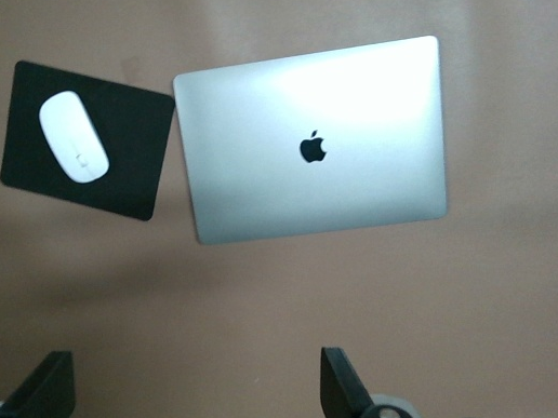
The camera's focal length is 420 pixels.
Query: Which is the narrower of the two in the real world, the silver-grey laptop or the white mouse?
Result: The white mouse
Query: In the camera view, which way is the silver-grey laptop from the white mouse: left or right?
Result: Right
